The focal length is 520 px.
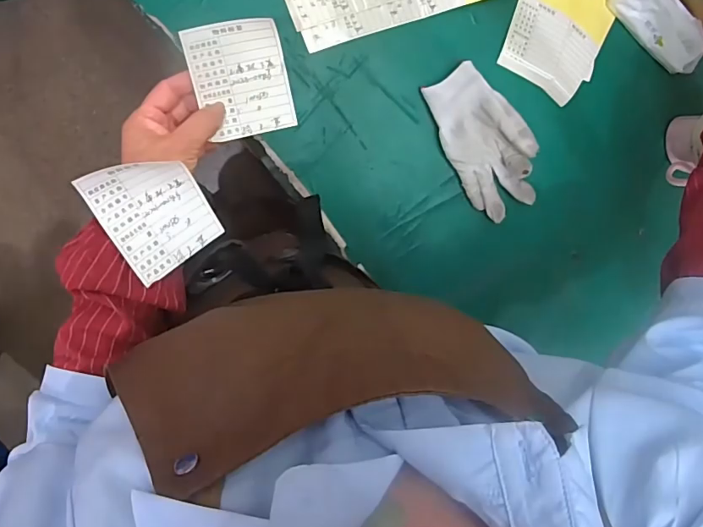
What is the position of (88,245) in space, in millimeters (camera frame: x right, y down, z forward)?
(-174, -12, 313)

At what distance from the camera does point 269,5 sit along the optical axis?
1.669ft

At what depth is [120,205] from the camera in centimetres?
31.5

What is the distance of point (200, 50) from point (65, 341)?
0.236 meters

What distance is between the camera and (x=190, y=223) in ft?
1.126

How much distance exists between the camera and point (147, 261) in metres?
0.326

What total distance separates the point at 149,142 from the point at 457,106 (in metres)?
0.343

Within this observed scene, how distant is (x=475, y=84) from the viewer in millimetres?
530

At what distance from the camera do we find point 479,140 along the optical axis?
560mm

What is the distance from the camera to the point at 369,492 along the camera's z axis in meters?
0.194

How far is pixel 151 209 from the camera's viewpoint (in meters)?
0.327

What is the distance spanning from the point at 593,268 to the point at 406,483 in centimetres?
53.7

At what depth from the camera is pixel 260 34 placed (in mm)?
343

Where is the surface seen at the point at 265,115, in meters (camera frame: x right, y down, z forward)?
(-0.062, -0.112, 0.378)

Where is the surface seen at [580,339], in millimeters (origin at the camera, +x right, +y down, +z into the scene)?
(330, 101, 677)
